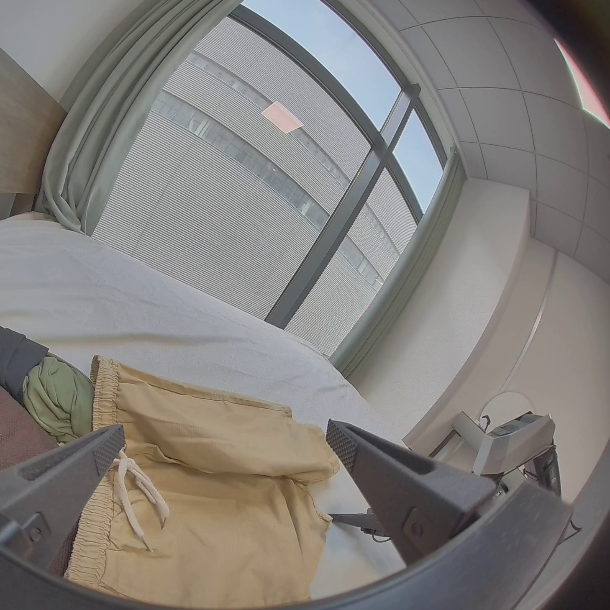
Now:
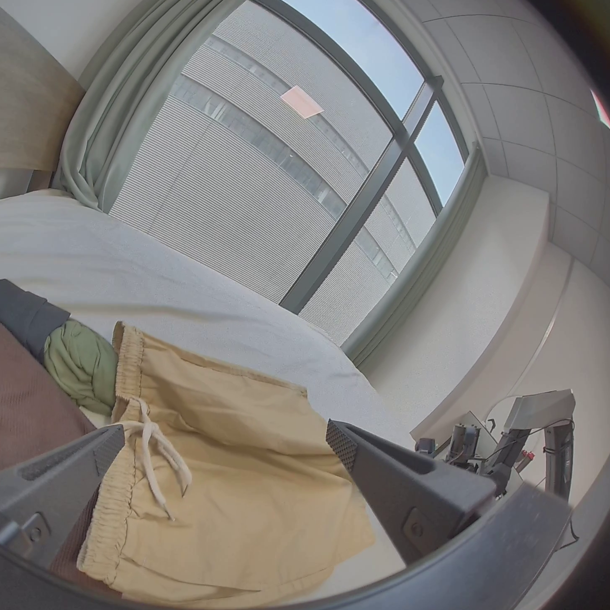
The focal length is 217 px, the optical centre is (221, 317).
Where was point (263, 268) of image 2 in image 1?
[248, 283]
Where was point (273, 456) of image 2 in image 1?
[254, 482]
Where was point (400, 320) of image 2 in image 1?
[387, 327]
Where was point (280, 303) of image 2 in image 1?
[266, 318]
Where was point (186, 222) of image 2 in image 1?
[170, 241]
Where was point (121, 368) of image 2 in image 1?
[97, 404]
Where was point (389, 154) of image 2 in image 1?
[369, 164]
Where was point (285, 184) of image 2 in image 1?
[267, 199]
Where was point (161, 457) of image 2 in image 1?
[139, 490]
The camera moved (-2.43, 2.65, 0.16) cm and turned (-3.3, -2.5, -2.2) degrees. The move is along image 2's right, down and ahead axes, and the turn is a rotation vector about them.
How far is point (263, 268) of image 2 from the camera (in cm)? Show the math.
In image 1: (248, 283)
Lens distortion: small
Without the rotation = (248, 283) rotated by (3.3, 2.5, 2.2) degrees = (260, 271)
Disparity in x = 260 - 263 = -3 px, too small to triangulate
Estimated depth ≈ 140.5 cm
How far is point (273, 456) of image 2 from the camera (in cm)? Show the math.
In image 1: (254, 482)
Lens distortion: too large to triangulate
Estimated depth ≈ 27.9 cm
